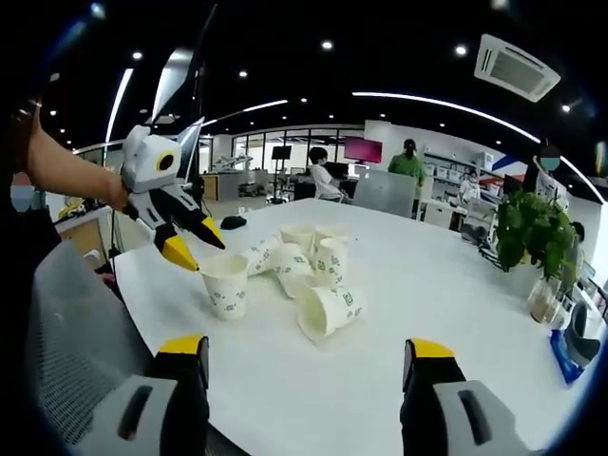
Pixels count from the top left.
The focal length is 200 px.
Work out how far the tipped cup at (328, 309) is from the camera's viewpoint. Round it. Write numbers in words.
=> Twenty-four centimetres.
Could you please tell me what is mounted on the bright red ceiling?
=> The ceiling is black, not red.
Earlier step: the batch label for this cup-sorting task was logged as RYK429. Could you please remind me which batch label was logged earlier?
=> The batch label logged earlier was RYK429.
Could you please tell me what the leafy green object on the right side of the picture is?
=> It is a potted plant.
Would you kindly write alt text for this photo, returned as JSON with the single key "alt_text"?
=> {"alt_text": "Fisheye view of a white table in an office, with paper cups clustered on it and a gripper with yellow tips reaching in from the left."}
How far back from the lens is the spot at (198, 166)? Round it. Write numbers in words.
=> Seventy-one centimetres.
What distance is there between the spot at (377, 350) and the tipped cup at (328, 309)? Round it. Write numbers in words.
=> Nine centimetres.
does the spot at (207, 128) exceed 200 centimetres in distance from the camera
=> Yes.
